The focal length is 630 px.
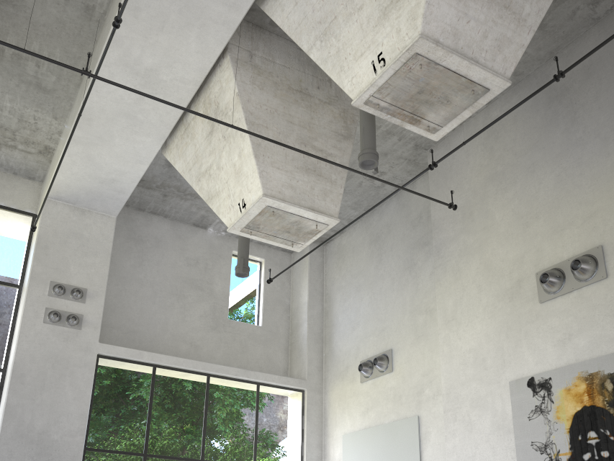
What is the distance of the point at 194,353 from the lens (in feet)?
43.8

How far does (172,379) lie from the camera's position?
104 ft

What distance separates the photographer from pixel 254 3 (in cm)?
922

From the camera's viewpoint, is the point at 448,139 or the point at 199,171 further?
the point at 448,139

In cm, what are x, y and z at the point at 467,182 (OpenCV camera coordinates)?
(268, -78, 1088)

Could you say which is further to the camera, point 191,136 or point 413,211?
point 413,211

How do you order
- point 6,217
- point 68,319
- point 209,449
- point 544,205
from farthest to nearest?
point 209,449 > point 6,217 > point 68,319 > point 544,205

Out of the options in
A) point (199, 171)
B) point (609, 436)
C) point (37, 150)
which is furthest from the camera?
point (37, 150)

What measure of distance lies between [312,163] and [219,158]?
4.53ft

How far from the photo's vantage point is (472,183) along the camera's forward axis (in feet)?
35.3

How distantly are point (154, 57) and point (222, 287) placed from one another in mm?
6499

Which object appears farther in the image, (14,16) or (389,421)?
(389,421)

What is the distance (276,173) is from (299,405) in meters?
27.5

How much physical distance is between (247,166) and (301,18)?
1970 mm

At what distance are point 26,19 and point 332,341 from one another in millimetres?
8475

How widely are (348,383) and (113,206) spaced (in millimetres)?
5974

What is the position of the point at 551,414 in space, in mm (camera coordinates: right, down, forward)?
(3166, 2376, 8065)

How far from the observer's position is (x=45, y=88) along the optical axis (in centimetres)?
1072

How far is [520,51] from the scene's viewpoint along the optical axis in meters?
6.67

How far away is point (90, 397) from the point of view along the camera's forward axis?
11.1 m

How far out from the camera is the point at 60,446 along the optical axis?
10.4 metres

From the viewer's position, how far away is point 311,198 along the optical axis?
8747 millimetres

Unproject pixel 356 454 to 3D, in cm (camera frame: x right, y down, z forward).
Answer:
(99, 438, 1202)
